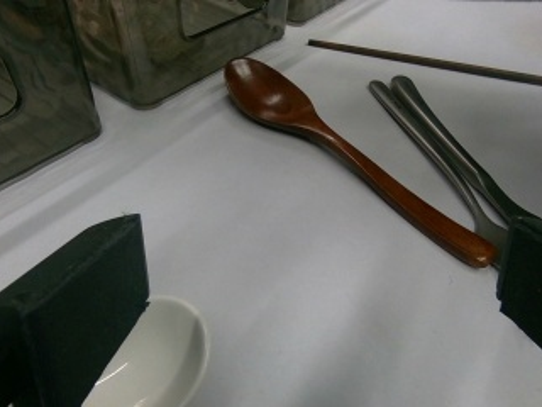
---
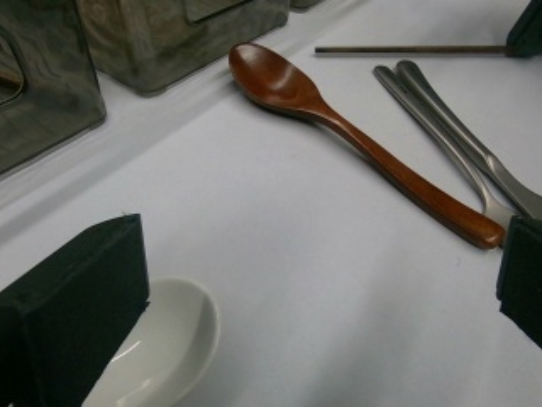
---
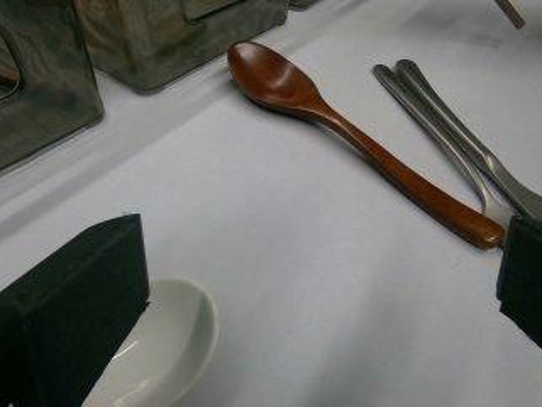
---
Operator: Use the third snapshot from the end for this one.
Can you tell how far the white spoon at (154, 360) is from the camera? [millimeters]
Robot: 127 mm
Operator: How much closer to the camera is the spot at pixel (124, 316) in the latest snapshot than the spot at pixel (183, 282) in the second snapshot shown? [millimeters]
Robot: 52 mm
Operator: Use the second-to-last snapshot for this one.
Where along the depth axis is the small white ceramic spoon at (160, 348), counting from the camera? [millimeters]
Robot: 126 mm
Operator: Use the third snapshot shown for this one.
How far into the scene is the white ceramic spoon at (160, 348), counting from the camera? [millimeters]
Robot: 125 mm
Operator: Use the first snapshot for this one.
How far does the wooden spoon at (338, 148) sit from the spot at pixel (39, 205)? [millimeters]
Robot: 144 mm
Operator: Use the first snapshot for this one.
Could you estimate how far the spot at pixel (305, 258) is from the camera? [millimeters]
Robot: 159 mm
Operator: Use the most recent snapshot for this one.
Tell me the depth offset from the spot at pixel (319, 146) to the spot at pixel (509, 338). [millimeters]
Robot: -65 mm
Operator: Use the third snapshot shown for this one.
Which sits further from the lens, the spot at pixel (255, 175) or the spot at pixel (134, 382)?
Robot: The spot at pixel (255, 175)
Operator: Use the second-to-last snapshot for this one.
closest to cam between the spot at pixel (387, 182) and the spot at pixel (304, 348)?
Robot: The spot at pixel (304, 348)
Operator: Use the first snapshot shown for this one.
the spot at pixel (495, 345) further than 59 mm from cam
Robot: Yep
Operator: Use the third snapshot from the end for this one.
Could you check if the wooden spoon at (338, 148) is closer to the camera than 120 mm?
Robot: Nope
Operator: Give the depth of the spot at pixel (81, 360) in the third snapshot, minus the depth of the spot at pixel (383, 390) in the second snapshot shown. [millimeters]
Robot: -55 mm
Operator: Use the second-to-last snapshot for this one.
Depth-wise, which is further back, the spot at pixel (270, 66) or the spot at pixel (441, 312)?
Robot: The spot at pixel (270, 66)
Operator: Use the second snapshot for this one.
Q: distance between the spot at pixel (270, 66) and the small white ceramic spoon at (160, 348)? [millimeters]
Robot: 164 mm
